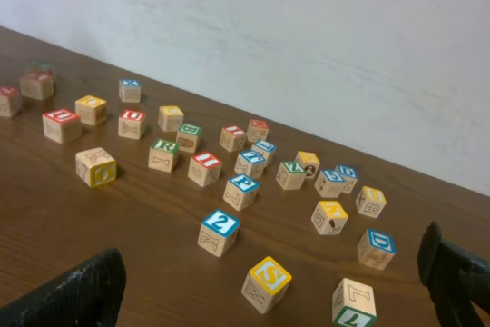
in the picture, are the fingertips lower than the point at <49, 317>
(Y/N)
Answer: N
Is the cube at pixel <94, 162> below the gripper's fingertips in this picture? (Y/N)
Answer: N
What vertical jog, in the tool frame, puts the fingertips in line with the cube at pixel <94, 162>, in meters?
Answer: 0.060m down
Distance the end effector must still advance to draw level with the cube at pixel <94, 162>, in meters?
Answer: 0.215m
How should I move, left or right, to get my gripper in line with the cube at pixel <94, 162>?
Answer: left
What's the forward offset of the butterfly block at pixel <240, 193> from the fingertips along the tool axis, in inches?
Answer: 9.1in
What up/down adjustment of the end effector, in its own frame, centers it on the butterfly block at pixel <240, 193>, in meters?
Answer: 0.108m down
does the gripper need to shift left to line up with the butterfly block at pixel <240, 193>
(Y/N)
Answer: Y
